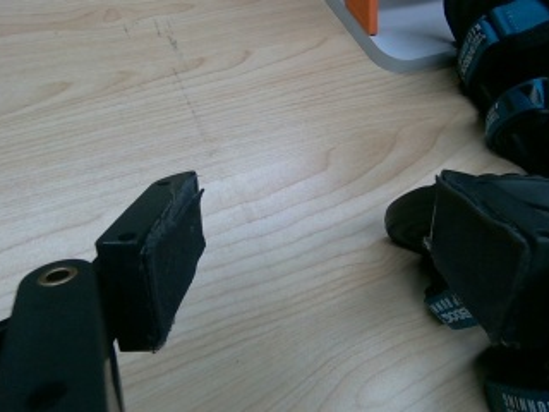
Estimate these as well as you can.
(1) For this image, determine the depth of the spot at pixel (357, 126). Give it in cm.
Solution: 24.5 cm
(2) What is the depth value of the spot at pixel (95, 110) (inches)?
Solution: 8.8 in
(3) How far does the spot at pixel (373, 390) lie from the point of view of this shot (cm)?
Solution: 16.8 cm
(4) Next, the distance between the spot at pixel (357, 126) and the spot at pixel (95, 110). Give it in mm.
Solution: 162 mm
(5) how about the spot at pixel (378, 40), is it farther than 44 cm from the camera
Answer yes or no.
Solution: no
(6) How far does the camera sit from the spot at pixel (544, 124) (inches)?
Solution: 8.3 in
